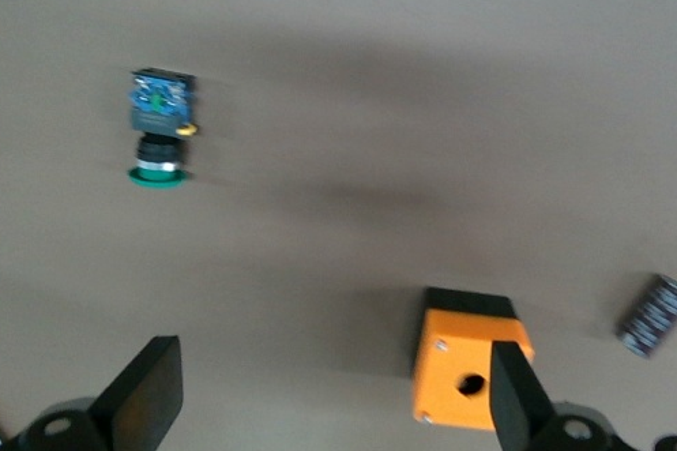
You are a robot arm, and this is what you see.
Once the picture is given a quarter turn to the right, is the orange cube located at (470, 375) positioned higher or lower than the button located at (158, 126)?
lower

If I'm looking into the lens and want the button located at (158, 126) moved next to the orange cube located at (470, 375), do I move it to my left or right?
left

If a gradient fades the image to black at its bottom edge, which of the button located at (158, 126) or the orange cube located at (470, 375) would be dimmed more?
the orange cube

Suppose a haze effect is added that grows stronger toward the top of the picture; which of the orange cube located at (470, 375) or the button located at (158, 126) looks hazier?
the button

